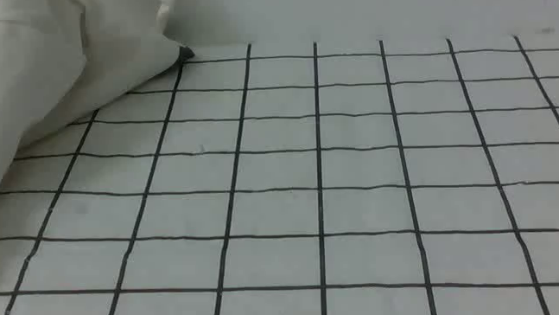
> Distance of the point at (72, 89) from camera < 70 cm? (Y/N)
Y
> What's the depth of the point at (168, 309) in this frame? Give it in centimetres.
About 35.7 cm from the camera.
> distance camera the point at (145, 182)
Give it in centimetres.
Looks like 44.7 cm.
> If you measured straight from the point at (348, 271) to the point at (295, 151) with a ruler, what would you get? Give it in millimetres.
It's about 114 mm.
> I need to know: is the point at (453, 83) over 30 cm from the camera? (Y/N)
Y
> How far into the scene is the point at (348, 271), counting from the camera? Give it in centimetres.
37.3 cm from the camera.
